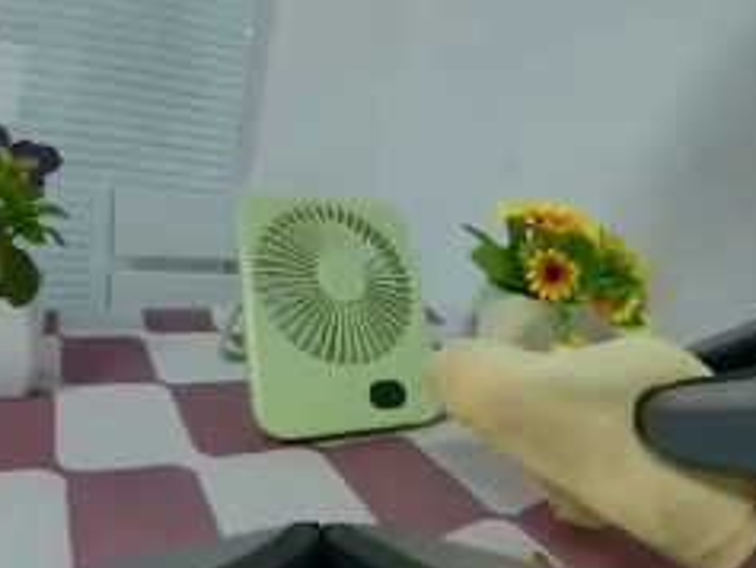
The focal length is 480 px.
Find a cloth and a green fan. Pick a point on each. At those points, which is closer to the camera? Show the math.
Cloth: pixel (607, 426), depth ≈ 16.2 cm
Green fan: pixel (333, 317), depth ≈ 29.6 cm
Depths: 16.2 < 29.6
Closer to the camera: cloth
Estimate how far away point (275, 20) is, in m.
0.744
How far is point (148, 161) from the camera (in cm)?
73.3
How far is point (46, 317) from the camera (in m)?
0.379
